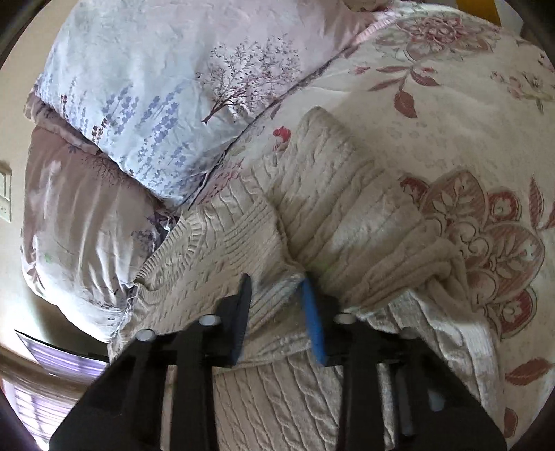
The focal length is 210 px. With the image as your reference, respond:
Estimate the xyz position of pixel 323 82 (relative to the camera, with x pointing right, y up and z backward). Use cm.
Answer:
(5.3, 16.2, -19.9)

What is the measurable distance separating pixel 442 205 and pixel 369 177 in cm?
4.7

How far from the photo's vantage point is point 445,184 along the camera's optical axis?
0.307 feet

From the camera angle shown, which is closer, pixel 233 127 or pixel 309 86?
pixel 309 86

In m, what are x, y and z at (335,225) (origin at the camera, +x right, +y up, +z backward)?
(0.031, 0.000, -0.111)

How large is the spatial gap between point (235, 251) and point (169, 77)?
198mm

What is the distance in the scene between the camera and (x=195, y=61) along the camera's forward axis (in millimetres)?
163

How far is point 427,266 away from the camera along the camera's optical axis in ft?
0.23

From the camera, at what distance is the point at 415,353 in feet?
0.17

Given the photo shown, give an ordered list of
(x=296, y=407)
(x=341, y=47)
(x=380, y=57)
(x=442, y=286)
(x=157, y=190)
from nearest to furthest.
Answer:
(x=442, y=286)
(x=296, y=407)
(x=380, y=57)
(x=341, y=47)
(x=157, y=190)

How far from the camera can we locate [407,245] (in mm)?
79

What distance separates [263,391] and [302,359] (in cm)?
4.2

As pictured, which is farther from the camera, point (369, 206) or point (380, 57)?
point (380, 57)

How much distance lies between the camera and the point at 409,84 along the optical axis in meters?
0.13

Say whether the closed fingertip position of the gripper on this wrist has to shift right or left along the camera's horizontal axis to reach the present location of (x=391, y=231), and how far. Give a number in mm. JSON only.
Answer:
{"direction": "right", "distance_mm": 50}

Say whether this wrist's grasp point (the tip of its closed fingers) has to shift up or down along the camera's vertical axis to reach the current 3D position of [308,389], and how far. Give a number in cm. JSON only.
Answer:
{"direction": "down", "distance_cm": 5.8}

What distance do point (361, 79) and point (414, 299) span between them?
200mm

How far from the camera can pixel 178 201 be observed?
288mm

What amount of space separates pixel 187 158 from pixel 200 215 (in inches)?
3.07

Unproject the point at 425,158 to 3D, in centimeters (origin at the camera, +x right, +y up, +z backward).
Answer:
(9.3, 4.2, -10.6)

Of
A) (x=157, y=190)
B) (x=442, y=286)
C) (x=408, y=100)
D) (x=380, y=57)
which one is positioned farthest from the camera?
(x=157, y=190)

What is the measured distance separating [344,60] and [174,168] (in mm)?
255

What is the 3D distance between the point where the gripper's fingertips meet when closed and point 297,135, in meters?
0.11

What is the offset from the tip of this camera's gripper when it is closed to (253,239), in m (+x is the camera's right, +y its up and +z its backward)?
(-0.018, 0.026, -0.028)

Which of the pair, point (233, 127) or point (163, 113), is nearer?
point (163, 113)

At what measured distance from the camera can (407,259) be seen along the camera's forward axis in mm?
77

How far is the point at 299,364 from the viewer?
10.7cm
